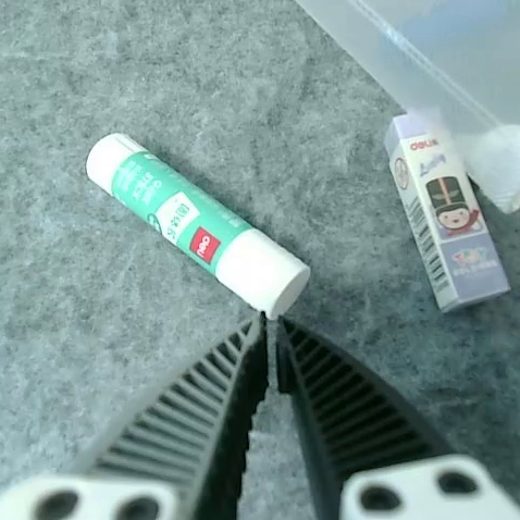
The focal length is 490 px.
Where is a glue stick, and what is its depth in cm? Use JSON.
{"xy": [247, 261], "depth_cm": 15.7}
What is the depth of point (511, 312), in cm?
16.6
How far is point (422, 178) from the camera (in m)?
0.159
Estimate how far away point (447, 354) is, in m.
0.164
